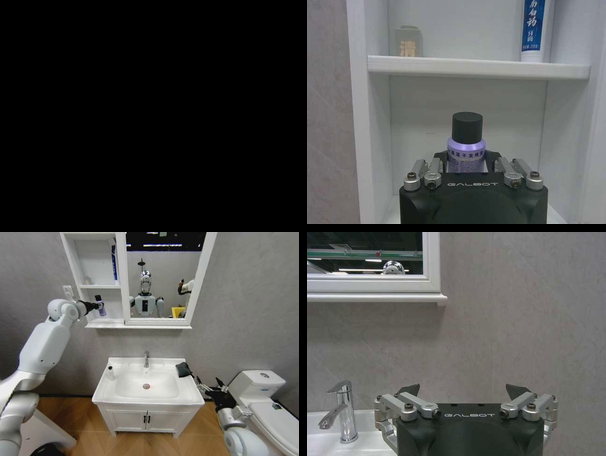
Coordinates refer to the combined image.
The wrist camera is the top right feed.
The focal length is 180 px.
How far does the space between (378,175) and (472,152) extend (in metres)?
0.115

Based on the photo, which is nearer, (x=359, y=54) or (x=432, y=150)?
(x=359, y=54)

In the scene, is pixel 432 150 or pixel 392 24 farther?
pixel 432 150

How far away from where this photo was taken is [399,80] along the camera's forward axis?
0.282 m

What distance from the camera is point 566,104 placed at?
266 mm

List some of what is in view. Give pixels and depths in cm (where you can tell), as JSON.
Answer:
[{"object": "small jar", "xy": [407, 42], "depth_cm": 22.4}, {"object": "cabinet shelf", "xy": [475, 68], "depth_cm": 20.1}, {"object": "shampoo", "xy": [465, 147]}]

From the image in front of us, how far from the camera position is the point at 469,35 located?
0.277 meters

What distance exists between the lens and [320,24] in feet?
0.781

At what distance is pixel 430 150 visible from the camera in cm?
30.2

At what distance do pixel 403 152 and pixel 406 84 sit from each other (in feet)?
0.360

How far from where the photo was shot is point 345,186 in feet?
0.885

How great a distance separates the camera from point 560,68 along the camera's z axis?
0.690 feet

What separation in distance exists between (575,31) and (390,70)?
233 millimetres

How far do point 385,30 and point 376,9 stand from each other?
38 millimetres

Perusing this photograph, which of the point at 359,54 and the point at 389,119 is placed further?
the point at 389,119

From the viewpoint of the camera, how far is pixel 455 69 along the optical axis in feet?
0.654

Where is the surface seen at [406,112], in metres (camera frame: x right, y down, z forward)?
(-0.080, -0.003, 0.291)

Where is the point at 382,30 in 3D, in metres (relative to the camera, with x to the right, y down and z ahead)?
(-0.095, -0.107, 0.232)
